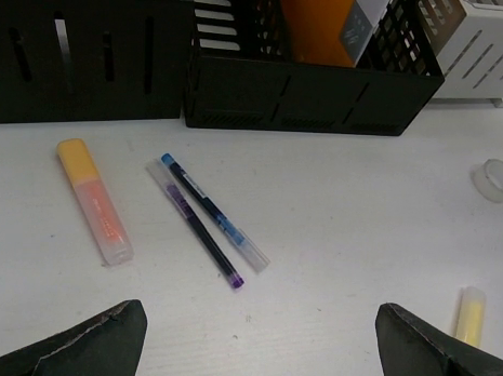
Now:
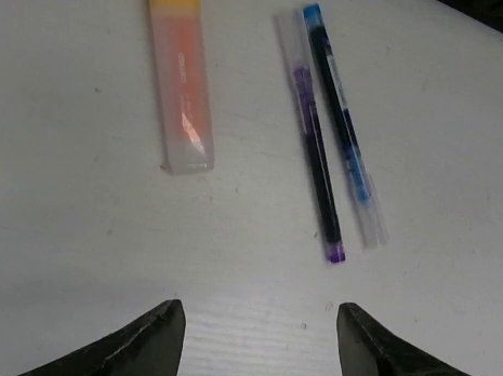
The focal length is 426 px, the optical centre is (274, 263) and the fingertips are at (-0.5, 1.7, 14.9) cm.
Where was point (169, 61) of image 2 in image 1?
[89, 205]
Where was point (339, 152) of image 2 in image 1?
[213, 222]
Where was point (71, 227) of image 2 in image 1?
[53, 317]
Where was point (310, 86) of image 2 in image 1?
[179, 192]
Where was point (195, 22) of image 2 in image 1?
[98, 181]
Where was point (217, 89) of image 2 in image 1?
[124, 212]
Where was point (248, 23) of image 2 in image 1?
[132, 176]
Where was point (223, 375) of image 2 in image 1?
out of view
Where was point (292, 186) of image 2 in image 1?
[191, 251]
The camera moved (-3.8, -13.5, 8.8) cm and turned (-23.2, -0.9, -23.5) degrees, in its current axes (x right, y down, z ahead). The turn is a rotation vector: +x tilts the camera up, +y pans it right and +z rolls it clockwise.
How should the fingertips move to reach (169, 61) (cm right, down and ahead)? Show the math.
In image 1: (89, 205)
Lens distortion: small
Without the rotation = (89, 205) rotated by (23.2, 0.9, 23.5) degrees = (147, -74)
Disparity in y = -74 - 61 = -135 px
Pixels from centre = -74 - 263 = -337 px
Depth = (focal length · move down - pixels from centre · move ahead) / disparity = (426 · (-13.5) - (-337) · 8.8) / (-135) = (-5751 - (-2965.6)) / (-135) = -2785.4 / (-135) = 20.6 cm
Right of the camera = (x - centre x) · depth / focal length = (169 - 274) · 20.6 / 426 = -5.1 cm
Down from the camera = (y - centre y) · depth / focal length = (61 - 263) · 20.6 / 426 = -9.8 cm
Offset = (right, down, depth) - fingertips = (-5.1, -9.8, 20.6) - (-0.5, 1.7, 14.9) = (-4.6, -11.5, 5.7) cm
Is that point where the fingertips would close? no
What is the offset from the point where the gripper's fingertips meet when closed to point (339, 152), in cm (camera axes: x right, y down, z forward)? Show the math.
In image 1: (213, 222)
Lens distortion: small
Without the rotation = (213, 222) rotated by (23.2, 0.9, 23.5) degrees = (275, 11)
Disparity in y = 11 - 152 = -141 px
Pixels from centre = 11 - 263 = -252 px
Depth = (focal length · move down - pixels from centre · move ahead) / disparity = (426 · (-13.5) - (-252) · 8.8) / (-141) = (-5751 - (-2217.6)) / (-141) = -3533.4 / (-141) = 25.1 cm
Right of the camera = (x - centre x) · depth / focal length = (339 - 274) · 25.1 / 426 = 3.8 cm
Down from the camera = (y - centre y) · depth / focal length = (152 - 263) · 25.1 / 426 = -6.5 cm
Offset = (right, down, depth) - fingertips = (3.8, -6.5, 25.1) - (-0.5, 1.7, 14.9) = (4.3, -8.2, 10.2) cm
Is that point where the fingertips would close? no
